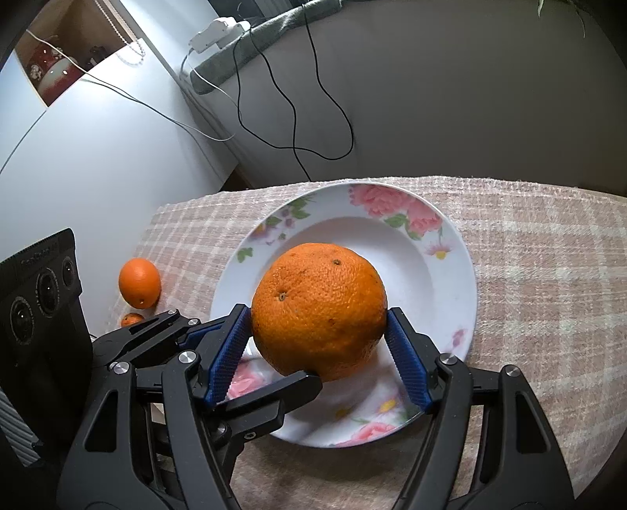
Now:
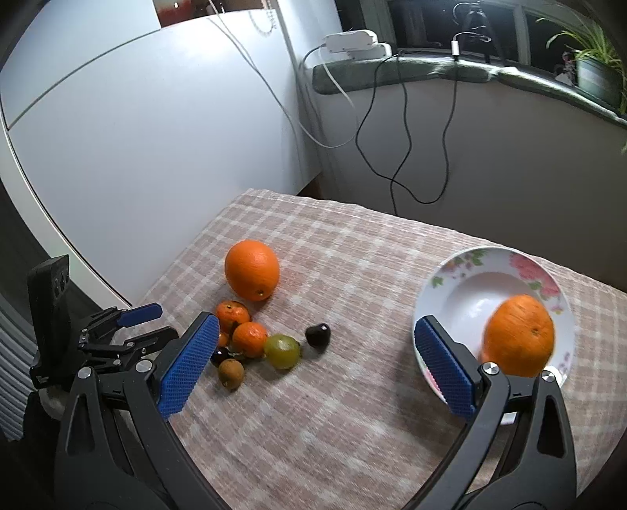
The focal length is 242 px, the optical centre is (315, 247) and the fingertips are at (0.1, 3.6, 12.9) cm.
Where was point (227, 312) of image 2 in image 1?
[125, 323]
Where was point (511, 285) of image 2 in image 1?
[364, 230]
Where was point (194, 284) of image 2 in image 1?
[122, 306]
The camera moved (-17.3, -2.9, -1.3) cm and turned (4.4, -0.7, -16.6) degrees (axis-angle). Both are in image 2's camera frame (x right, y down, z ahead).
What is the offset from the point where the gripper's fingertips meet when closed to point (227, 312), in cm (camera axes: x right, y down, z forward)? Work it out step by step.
Same point in image 1: (125, 323)
Lens distortion: too large to triangulate
Depth by eye ~ 24.5 cm
Right of the camera ~ -9.6 cm
Down from the camera ~ 7.0 cm
Offset = (right, down, depth) - fingertips = (-9.6, 7.0, 24.5) - (0.1, 3.6, 12.9) = (-9.7, 3.4, 11.6) cm
Between the fingers? no
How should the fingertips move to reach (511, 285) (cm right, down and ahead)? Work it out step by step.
Same point in image 1: (364, 230)
Lens distortion: too large to triangulate
Depth by eye ~ 19.1 cm
Right of the camera ~ 20.9 cm
Down from the camera ~ 4.1 cm
Offset = (right, down, depth) - fingertips = (20.9, 4.1, 19.1) - (0.1, 3.6, 12.9) = (20.8, 0.5, 6.2) cm
Between the fingers? no
